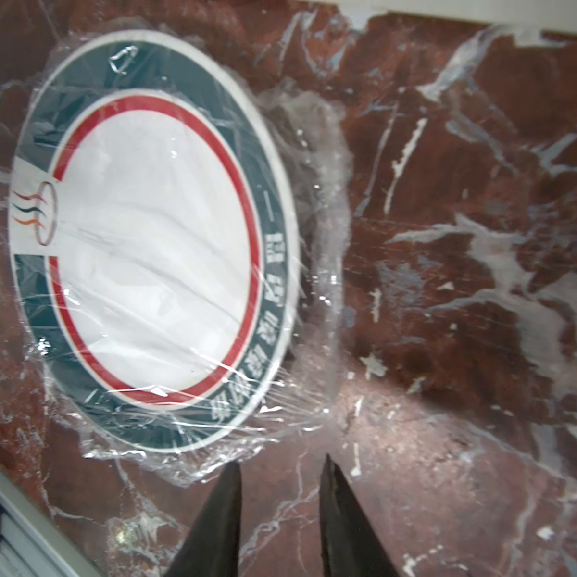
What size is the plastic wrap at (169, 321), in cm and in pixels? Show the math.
True size ≈ 21.0 cm
Edges: (157, 472), (193, 45)
Apparent size = √((193 − 157)² + (472 − 45)²) = 429 px
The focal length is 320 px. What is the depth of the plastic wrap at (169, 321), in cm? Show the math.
Distance from the camera = focal length × true size / apparent size = 320 × 21.0 / 429 = 15.7 cm
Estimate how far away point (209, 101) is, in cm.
14.0
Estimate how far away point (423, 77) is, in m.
0.111
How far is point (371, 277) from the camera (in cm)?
12.7
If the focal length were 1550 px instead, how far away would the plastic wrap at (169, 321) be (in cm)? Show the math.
Distance from the camera = focal length × true size / apparent size = 1550 × 21.0 / 429 = 75.9 cm
